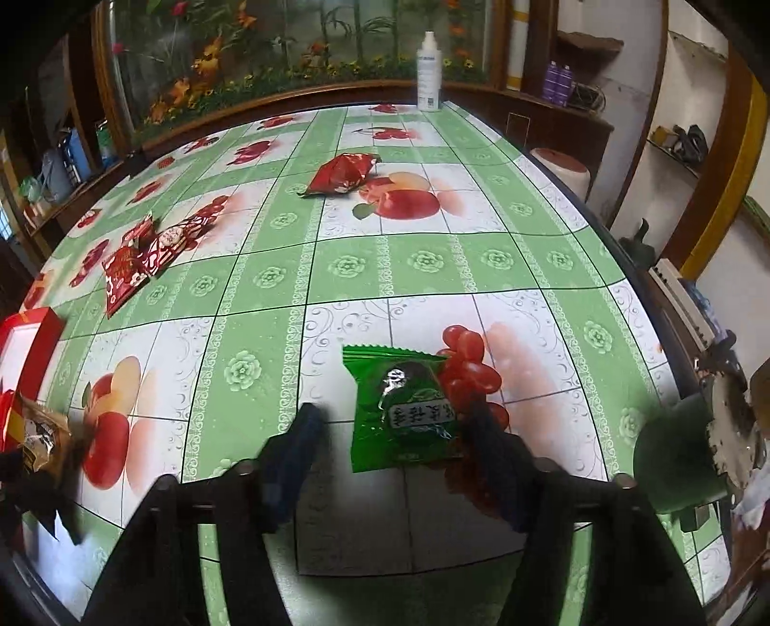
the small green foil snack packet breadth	4 cm.
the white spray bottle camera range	41 cm.
